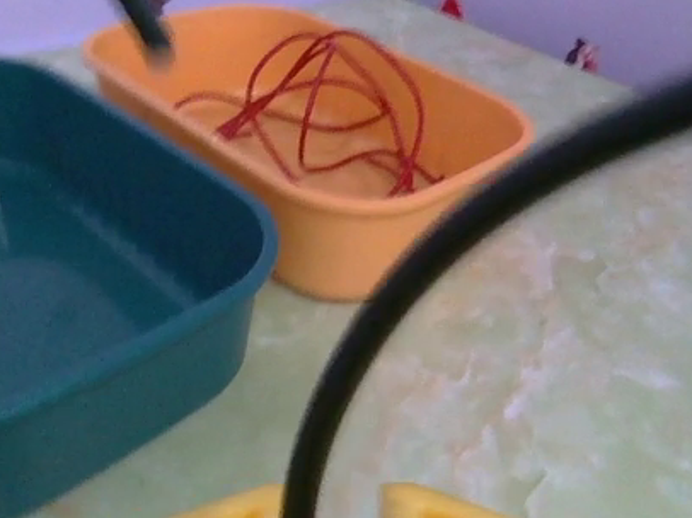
Depth comparison between the teal bin located at (45, 438) and the point at (432, 45): which is farther? Use a full sentence.
Given the teal bin located at (45, 438) and the point at (432, 45), the farther one from the lens is the point at (432, 45).

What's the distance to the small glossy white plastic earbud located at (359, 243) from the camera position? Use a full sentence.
I can't tell, because I don't see any small glossy white plastic earbud.

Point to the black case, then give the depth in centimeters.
The camera can't see the black case from here.

Give a pixel on an orange bin, and its distance along the optical axis in centimeters.
(367, 241), 28.9 centimetres

